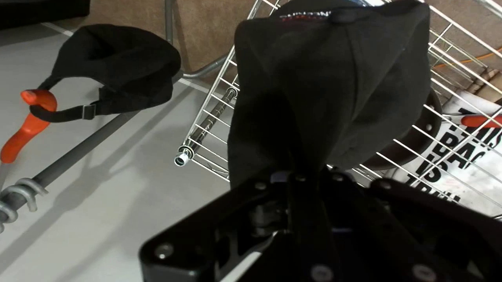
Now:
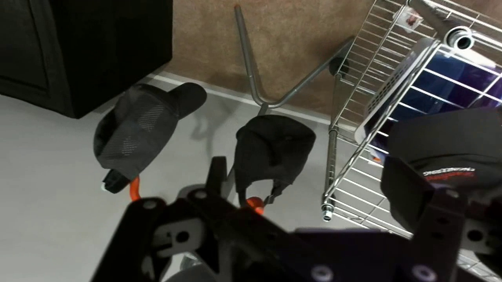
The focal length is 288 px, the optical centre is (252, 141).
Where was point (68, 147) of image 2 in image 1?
out of view
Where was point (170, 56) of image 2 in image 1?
[87, 11]
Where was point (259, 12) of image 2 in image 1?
out of view
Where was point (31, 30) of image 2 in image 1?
out of view
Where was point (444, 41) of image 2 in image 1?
out of view
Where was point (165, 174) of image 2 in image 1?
hidden
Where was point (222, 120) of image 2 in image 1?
hidden
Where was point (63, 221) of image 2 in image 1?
out of view
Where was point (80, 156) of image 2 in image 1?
out of view
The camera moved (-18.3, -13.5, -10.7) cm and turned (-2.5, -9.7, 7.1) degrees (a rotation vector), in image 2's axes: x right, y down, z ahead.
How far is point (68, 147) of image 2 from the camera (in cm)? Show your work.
In image 1: out of view, so can't triangulate
Depth by eye ≈ 108.5 cm
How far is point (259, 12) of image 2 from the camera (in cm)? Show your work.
In image 1: out of view, so can't triangulate
Depth by eye ≈ 138.4 cm
